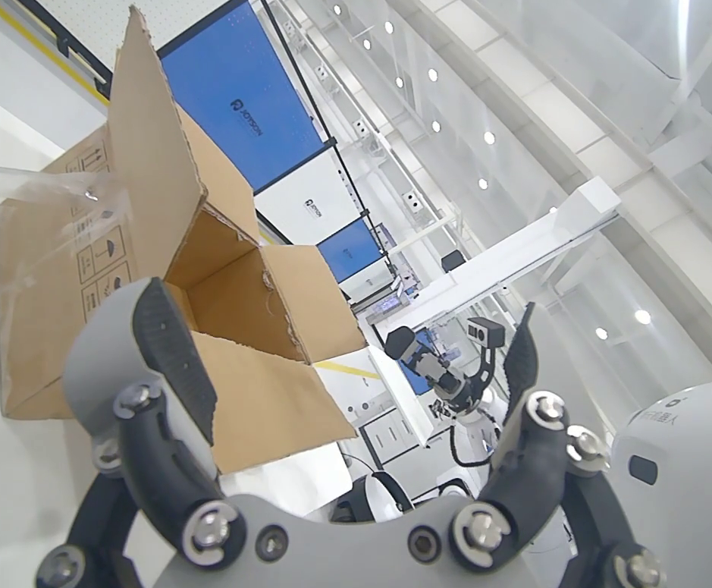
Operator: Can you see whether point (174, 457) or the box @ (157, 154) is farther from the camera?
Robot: the box @ (157, 154)
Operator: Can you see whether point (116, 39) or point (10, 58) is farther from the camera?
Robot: point (116, 39)
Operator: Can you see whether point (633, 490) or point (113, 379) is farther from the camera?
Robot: point (633, 490)
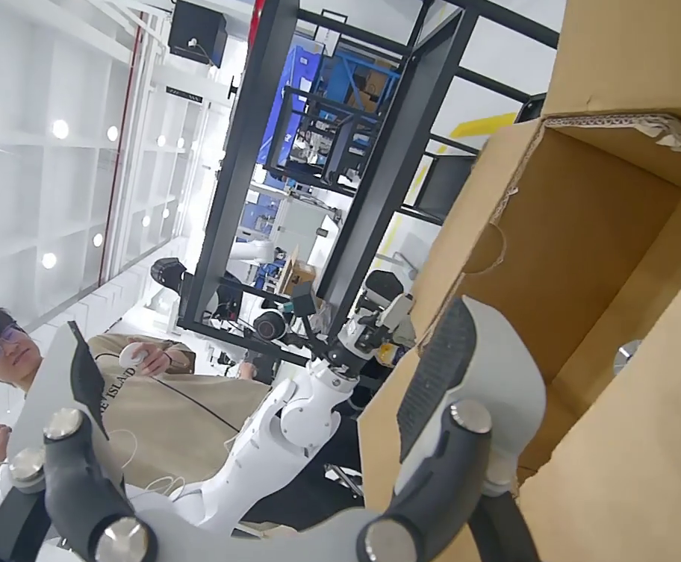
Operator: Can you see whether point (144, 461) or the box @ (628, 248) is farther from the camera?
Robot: point (144, 461)
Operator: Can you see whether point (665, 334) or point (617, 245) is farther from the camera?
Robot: point (617, 245)
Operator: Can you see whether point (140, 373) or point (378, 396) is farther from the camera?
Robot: point (140, 373)
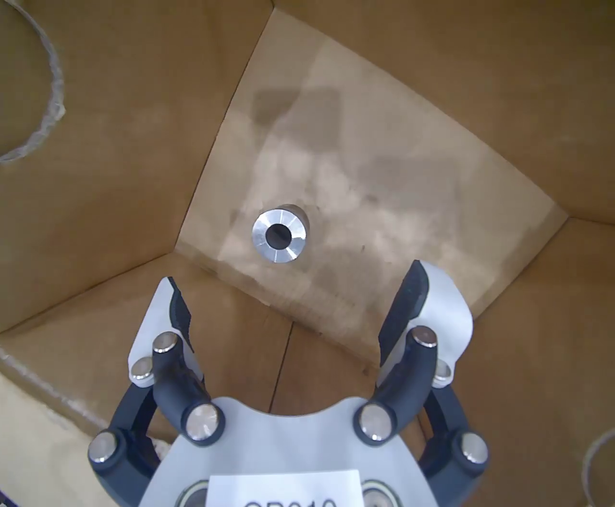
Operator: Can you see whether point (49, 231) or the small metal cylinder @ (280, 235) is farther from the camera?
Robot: the small metal cylinder @ (280, 235)
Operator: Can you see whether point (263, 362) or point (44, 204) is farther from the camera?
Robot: point (263, 362)
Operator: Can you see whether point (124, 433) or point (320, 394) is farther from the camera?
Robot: point (320, 394)
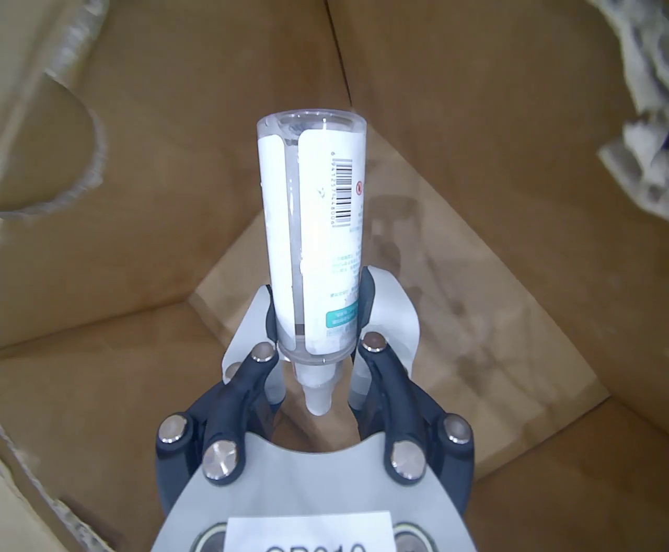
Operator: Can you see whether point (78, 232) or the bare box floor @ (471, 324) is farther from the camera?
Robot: the bare box floor @ (471, 324)
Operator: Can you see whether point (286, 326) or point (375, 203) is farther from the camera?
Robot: point (375, 203)
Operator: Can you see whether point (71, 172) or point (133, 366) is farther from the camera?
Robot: point (133, 366)
